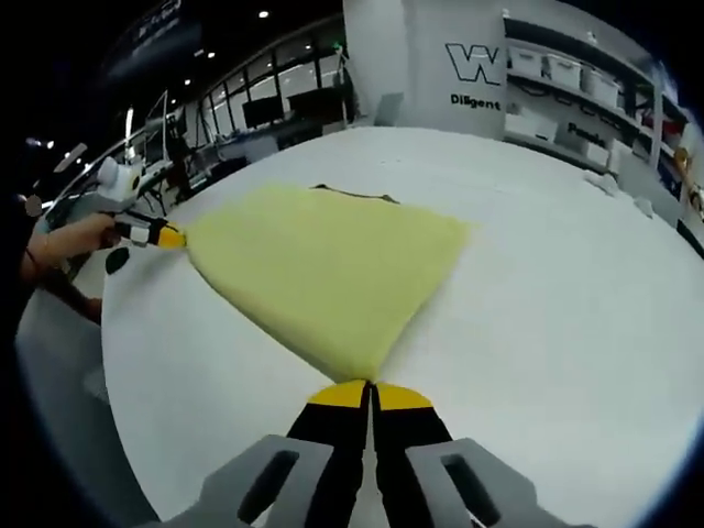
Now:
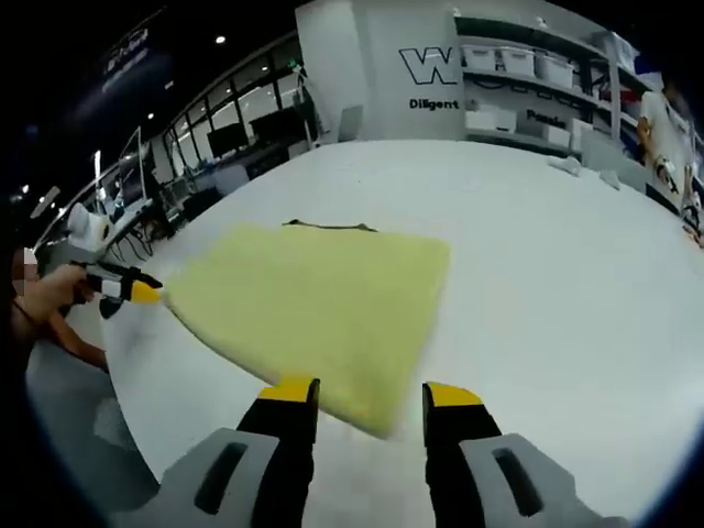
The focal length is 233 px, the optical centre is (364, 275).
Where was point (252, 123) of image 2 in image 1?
[290, 99]
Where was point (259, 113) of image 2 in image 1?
[298, 90]
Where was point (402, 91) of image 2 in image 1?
[444, 85]
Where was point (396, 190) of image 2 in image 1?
[420, 178]
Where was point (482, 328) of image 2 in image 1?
[483, 345]
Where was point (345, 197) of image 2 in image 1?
[365, 178]
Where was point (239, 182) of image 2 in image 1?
[269, 152]
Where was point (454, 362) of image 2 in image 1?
[442, 380]
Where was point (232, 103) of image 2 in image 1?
[272, 78]
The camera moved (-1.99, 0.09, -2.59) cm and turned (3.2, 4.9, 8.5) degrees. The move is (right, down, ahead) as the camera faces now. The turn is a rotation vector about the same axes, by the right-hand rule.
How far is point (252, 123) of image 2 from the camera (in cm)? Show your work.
In image 1: (290, 99)
Lens distortion: too large to triangulate
Depth by eye ≈ 287.3 cm
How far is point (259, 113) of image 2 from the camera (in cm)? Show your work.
In image 1: (298, 90)
Lens distortion: too large to triangulate
Depth by eye ≈ 292.9 cm
